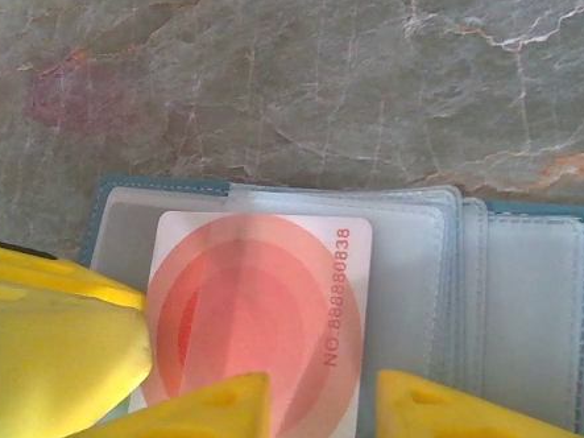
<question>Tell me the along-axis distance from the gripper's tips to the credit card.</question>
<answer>0.9 in</answer>
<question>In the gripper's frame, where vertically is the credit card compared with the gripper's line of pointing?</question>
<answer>up by 0.3 in</answer>
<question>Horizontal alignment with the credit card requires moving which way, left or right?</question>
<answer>left</answer>
